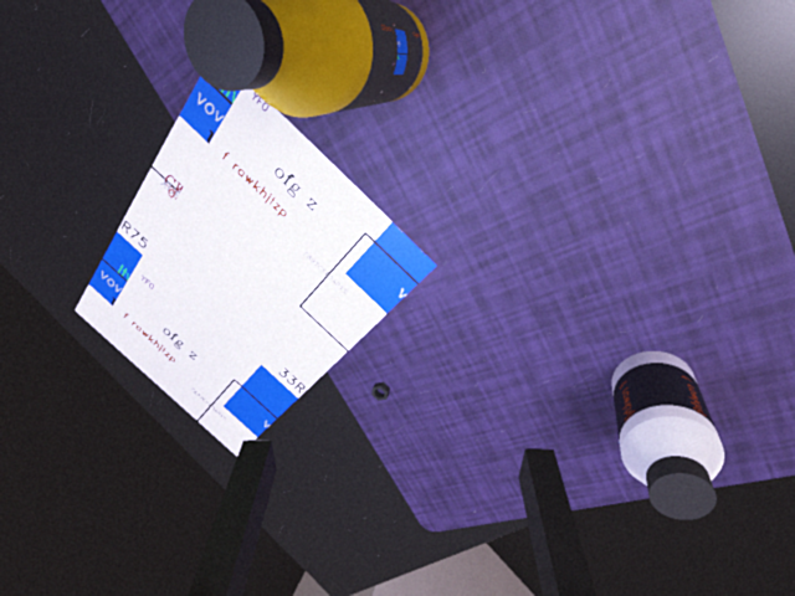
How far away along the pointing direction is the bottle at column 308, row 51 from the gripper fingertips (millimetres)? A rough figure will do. about 114 millimetres
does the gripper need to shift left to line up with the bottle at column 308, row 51 yep
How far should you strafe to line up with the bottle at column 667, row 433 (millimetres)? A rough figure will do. right: 141 millimetres
